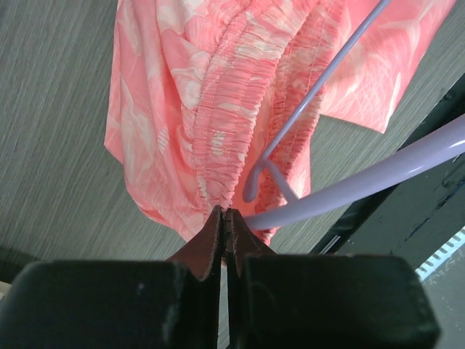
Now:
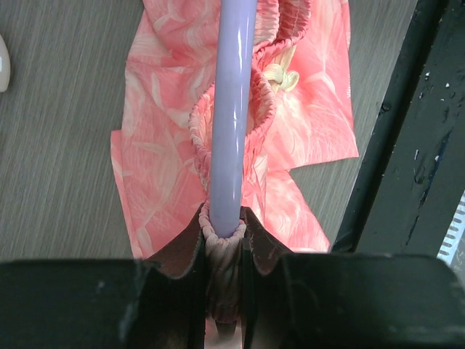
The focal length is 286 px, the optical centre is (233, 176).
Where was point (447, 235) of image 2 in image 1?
[448, 242]
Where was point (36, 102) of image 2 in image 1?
out of view
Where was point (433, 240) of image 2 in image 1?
[432, 243]
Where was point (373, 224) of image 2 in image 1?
[381, 213]
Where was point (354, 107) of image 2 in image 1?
[416, 85]
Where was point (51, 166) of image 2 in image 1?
[54, 61]
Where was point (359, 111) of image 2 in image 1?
[419, 93]
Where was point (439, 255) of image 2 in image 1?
[430, 258]
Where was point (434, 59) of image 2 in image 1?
out of view
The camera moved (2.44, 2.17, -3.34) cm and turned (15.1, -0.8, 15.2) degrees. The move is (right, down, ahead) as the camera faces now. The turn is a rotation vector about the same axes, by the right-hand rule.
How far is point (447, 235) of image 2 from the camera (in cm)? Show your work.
Same point in image 1: (448, 242)
Lens distortion: small
With the camera's turn undone = (448, 242) rotated by (-15.1, 0.8, -15.2) degrees = (492, 261)
Parallax in x = 492 - 447 = 45 px
Pixels from centre = 492 - 233 = 259 px
Depth = (focal length * move right - pixels from centre * move ahead) / parallax = (286 * 2.44 - 259 * (-3.34)) / 45 = (697.84 - (-865.06)) / 45 = 1562.9 / 45 = 34.7 cm
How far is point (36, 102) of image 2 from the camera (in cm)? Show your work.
Same point in image 1: out of view, so can't triangulate
Depth ~ 29.6 cm
